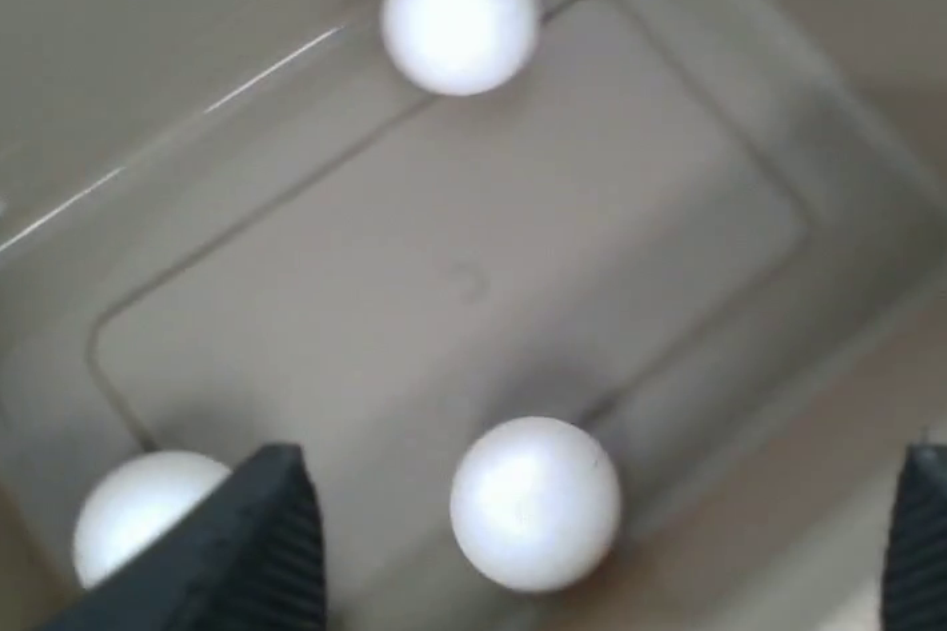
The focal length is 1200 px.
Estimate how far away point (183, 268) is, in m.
0.329
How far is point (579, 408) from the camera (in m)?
0.325
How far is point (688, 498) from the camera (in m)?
0.315
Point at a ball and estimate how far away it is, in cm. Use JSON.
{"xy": [538, 496], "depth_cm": 27.7}
